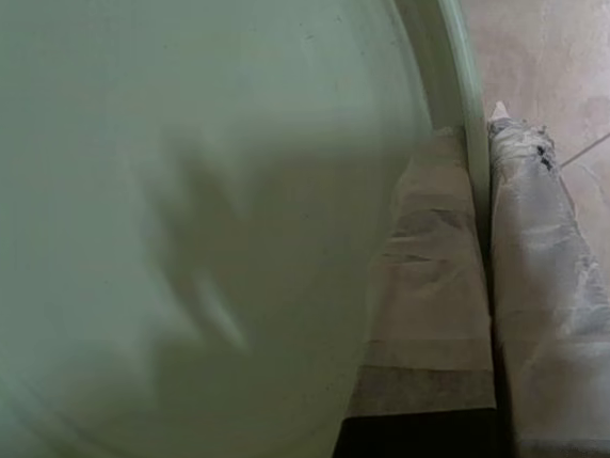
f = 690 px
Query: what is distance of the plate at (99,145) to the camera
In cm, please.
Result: 18.5 centimetres
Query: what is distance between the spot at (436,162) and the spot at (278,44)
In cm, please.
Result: 5.5 centimetres
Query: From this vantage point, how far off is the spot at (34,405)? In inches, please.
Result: 7.8 inches
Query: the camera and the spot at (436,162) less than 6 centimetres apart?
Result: No
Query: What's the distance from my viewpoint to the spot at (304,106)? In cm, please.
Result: 15.3 centimetres
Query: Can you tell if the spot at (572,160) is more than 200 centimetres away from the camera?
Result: No
